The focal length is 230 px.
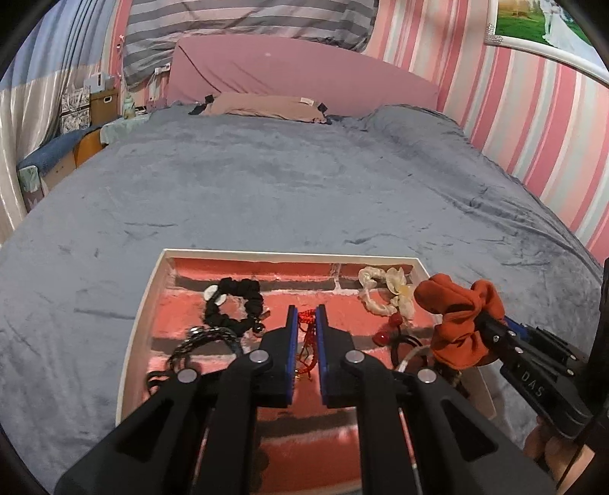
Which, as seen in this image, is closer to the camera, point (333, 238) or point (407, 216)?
point (333, 238)

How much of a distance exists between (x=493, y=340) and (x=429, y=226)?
0.388 meters

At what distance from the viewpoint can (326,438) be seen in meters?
0.148

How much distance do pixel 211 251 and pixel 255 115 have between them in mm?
1095

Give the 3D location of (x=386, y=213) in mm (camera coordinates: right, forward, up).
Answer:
(167, 461, 74)

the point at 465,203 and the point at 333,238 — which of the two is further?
the point at 465,203

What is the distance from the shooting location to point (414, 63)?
4.195ft

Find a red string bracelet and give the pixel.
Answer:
(307,335)

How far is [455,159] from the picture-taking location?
2.443ft

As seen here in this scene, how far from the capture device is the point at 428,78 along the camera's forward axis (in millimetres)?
1361

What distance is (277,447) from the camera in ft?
0.446

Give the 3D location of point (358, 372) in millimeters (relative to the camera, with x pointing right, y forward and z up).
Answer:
(17, 68, -40)

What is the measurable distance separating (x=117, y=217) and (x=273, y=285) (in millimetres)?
299

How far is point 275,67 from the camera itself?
3.857 ft

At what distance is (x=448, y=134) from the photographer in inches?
44.27

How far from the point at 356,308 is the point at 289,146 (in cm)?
58.0

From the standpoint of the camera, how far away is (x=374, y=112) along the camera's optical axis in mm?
1277

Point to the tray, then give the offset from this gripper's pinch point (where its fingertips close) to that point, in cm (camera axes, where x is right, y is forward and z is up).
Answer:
(141, 316), offset (-14.9, 3.8, -2.6)

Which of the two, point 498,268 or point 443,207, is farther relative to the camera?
point 443,207
